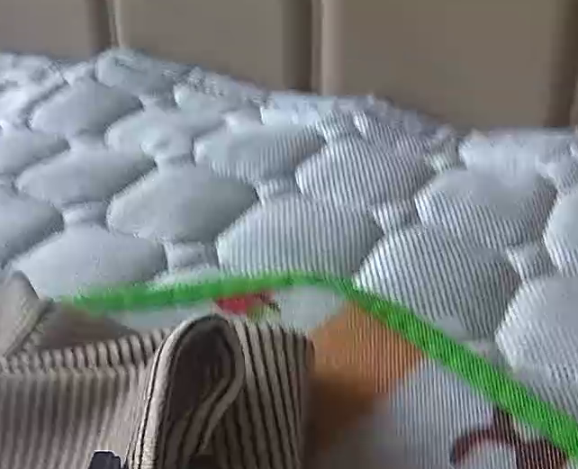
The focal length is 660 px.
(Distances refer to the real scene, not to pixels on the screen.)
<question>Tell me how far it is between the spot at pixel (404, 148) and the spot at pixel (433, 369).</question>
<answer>19.6 centimeters</answer>
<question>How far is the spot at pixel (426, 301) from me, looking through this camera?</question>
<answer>29.6 centimeters</answer>
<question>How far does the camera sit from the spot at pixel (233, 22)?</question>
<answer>49.0 centimeters</answer>
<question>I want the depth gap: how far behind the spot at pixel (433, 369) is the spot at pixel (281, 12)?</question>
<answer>22.4 centimeters</answer>
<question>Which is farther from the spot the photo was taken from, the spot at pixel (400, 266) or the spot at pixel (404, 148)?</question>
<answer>the spot at pixel (404, 148)</answer>
